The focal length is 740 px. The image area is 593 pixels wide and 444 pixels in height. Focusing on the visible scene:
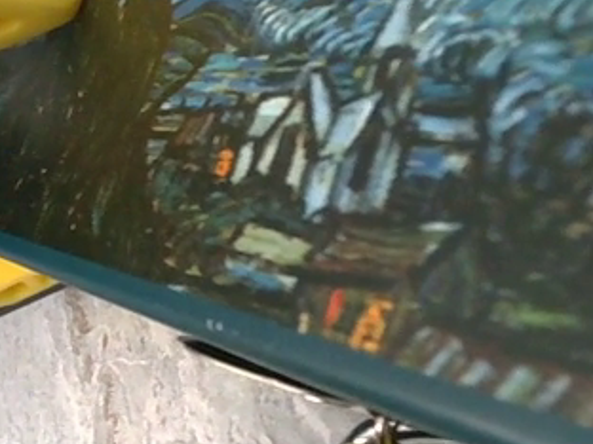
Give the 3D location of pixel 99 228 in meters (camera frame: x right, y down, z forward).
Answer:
(-0.021, 0.001, 0.079)

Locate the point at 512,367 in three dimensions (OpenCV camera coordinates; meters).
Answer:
(0.012, 0.008, 0.041)

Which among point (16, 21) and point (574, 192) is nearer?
point (574, 192)

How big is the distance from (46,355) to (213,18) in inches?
7.33

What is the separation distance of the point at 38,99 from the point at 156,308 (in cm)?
4.9

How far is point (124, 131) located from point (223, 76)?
17 millimetres

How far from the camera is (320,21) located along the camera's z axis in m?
0.062

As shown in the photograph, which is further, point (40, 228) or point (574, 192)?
point (40, 228)

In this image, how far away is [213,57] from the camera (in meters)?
0.073

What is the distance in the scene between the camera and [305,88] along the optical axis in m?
0.061

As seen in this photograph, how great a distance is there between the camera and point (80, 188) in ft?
0.280

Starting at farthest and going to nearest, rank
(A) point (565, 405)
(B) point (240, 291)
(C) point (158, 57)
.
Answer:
(C) point (158, 57) → (B) point (240, 291) → (A) point (565, 405)

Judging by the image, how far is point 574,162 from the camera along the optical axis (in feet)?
0.137

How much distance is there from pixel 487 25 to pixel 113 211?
0.146ft

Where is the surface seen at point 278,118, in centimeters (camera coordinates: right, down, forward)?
(-0.2, -0.9, 6.2)

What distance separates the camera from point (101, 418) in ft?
0.658

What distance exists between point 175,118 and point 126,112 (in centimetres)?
1.1

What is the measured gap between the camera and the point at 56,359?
229 millimetres

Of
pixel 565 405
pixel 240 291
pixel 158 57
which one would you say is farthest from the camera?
pixel 158 57

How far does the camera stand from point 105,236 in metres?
0.078

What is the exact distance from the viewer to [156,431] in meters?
0.182

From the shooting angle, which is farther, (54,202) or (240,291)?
(54,202)
